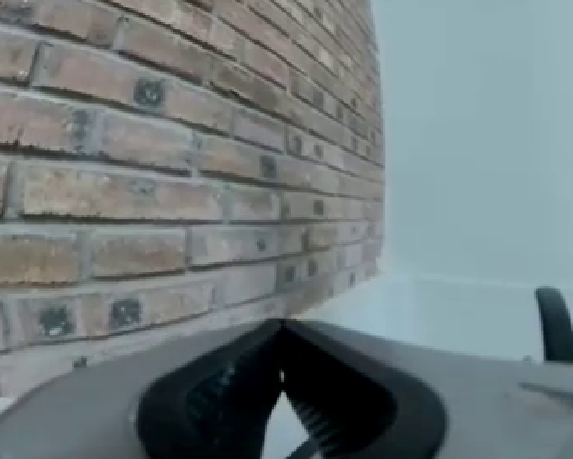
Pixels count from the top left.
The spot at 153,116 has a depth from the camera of 23.4cm.
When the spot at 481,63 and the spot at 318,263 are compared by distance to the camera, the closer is the spot at 318,263.
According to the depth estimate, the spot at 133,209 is 23.2cm from the camera.
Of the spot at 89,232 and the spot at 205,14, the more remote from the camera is the spot at 205,14.
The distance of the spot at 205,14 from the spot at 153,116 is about 17.3cm.
